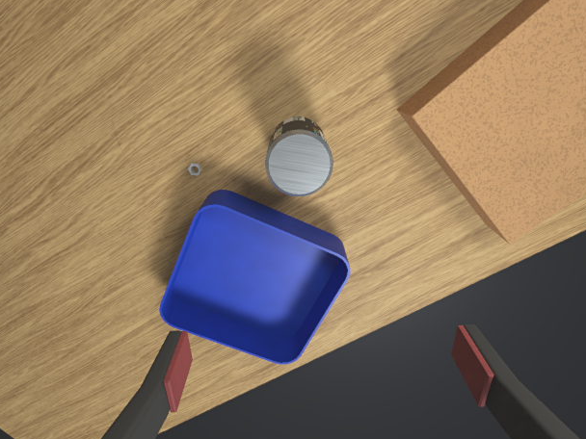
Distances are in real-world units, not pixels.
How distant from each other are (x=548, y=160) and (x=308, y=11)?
0.334 meters

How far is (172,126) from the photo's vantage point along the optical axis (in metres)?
0.483

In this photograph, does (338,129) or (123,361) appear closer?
(338,129)

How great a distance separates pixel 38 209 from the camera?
529 millimetres

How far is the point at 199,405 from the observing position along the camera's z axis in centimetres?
68.7

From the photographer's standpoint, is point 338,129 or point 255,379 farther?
point 255,379

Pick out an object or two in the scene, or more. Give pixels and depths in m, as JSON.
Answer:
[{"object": "box", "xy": [519, 113], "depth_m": 0.413}, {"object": "bin", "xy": [253, 278], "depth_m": 0.573}, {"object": "can", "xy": [299, 157], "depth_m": 0.388}, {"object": "nut", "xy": [196, 165], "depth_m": 0.495}]

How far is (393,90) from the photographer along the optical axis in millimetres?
466

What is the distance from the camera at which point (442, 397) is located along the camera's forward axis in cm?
172.8

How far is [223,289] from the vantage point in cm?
58.0

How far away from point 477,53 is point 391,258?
29.4 cm

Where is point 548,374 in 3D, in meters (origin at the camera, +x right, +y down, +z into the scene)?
(1.171, 0.713, 1.674)

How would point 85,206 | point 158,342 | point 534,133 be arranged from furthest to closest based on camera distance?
point 158,342, point 85,206, point 534,133

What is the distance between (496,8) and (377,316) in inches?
17.93

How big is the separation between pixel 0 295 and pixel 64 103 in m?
0.347

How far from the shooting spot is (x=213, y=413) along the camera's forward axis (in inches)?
69.70

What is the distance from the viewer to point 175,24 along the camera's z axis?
0.436 m

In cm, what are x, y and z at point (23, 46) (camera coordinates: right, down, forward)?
(-33.0, -21.2, 44.4)
